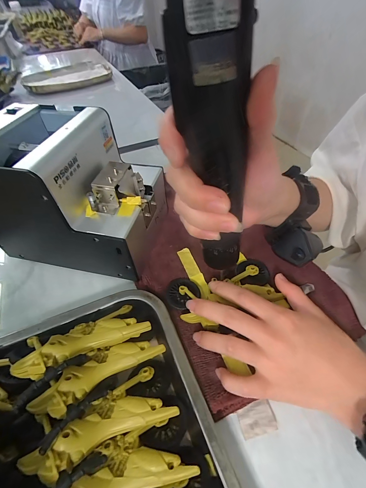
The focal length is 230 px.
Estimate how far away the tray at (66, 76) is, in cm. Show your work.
Edges: (23, 87), (111, 69)
Real size ≈ 31.1 cm
Size in pixels = √((111 − 23)² + (87 − 69)²) = 90 px
Depth = focal length × real size / size in pixels = 230 × 31.1 / 90 = 79.5 cm
